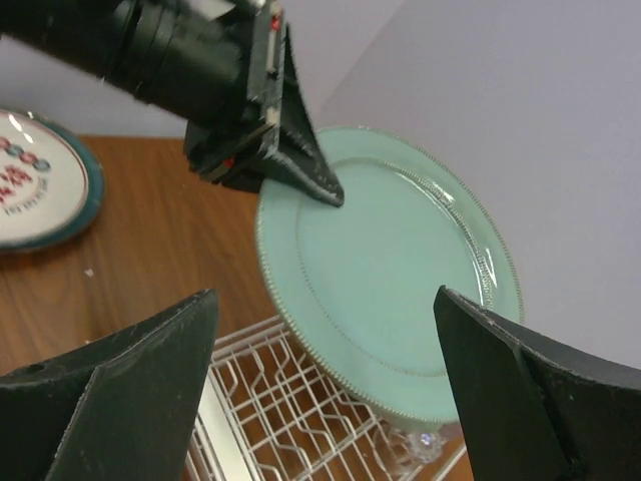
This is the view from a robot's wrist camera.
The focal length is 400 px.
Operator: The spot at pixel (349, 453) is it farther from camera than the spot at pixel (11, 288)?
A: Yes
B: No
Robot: A
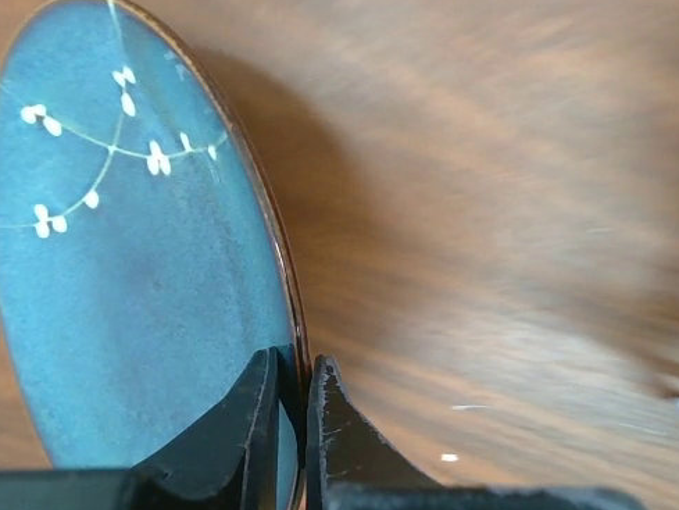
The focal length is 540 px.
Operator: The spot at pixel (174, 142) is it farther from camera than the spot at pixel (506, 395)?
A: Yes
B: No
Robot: B
